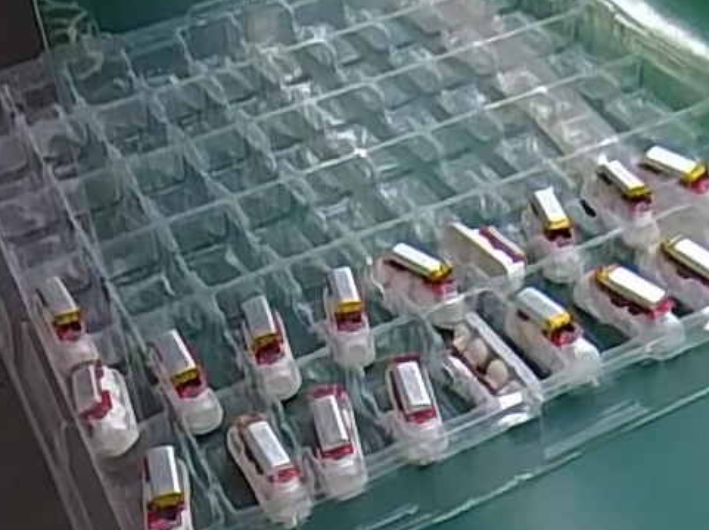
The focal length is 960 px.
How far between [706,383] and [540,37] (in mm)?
326

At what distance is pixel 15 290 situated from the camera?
0.51 metres

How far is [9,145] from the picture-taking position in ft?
2.13

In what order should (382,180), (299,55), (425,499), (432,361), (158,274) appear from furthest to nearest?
1. (299,55)
2. (382,180)
3. (158,274)
4. (432,361)
5. (425,499)

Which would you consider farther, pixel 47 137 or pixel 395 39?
pixel 395 39

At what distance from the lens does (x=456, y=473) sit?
435 mm

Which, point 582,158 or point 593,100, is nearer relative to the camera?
point 582,158

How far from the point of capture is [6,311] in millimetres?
506

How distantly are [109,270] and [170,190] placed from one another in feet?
0.28

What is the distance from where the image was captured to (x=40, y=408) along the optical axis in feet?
1.49

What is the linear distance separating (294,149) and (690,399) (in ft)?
1.02

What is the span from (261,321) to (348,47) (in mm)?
311

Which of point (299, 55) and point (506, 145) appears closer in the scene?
point (506, 145)

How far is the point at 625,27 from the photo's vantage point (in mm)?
715

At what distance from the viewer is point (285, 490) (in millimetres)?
411

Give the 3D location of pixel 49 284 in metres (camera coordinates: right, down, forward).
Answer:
(-0.166, 0.011, 0.517)

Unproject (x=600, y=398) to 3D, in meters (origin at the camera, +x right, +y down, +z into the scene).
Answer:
(0.117, 0.065, 0.462)

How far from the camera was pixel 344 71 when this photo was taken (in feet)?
2.33

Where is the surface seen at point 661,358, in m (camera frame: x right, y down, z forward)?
(0.149, 0.047, 0.474)

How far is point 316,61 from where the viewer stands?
73.5cm

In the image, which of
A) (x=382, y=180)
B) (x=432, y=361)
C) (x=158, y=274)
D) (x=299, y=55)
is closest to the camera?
(x=432, y=361)

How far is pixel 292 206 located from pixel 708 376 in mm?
258

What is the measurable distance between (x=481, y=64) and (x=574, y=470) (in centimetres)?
35.9
